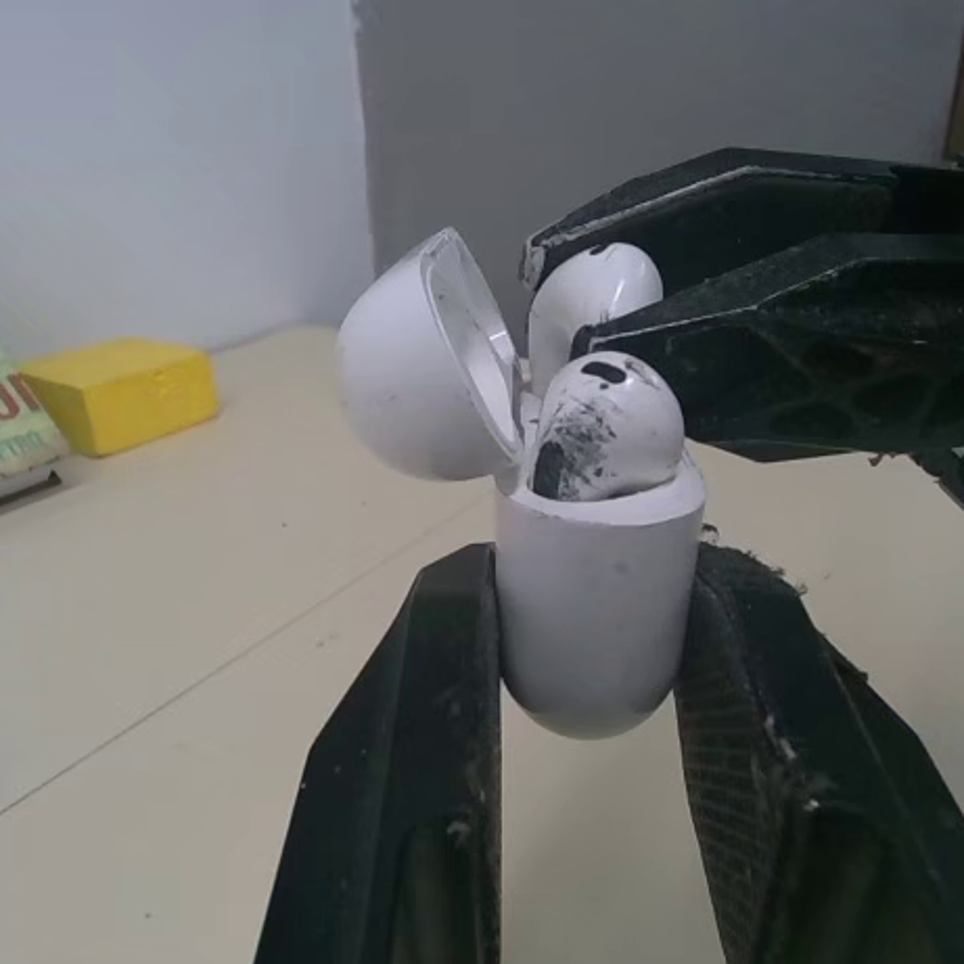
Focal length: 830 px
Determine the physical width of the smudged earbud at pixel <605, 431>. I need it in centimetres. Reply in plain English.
The breadth of the smudged earbud at pixel <605, 431> is about 1.3 centimetres.

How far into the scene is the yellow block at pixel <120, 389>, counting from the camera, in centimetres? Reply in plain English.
The z-distance from the camera to the yellow block at pixel <120, 389> is 52.8 centimetres.

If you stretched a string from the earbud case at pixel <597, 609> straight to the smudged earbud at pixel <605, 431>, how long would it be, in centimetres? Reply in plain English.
distance from the earbud case at pixel <597, 609> to the smudged earbud at pixel <605, 431> is roughly 1.6 centimetres

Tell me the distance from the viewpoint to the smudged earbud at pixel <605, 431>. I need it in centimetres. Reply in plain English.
In this image, the depth of the smudged earbud at pixel <605, 431> is roughly 7.3 centimetres.

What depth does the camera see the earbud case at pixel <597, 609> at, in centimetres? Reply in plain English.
From the lens, the earbud case at pixel <597, 609> is about 7.5 centimetres away.

